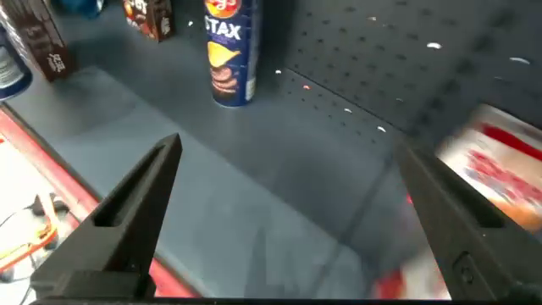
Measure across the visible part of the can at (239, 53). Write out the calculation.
Real size: about 6.5 cm
Edges: (208, 53), (257, 53)
Size in pixels = 257 - 208 = 49 px
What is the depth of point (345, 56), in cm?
35.9
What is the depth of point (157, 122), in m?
0.412
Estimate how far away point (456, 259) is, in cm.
8.3
